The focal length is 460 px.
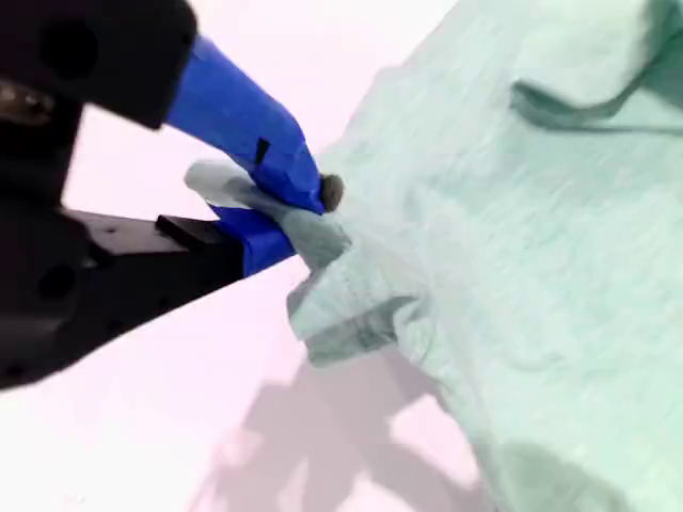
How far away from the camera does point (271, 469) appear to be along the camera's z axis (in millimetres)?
189

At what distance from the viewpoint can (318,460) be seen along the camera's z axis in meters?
0.175

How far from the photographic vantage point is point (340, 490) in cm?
16.7

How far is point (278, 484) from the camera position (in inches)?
7.30

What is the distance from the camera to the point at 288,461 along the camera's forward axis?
0.184m

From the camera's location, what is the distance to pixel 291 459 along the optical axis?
0.183 meters
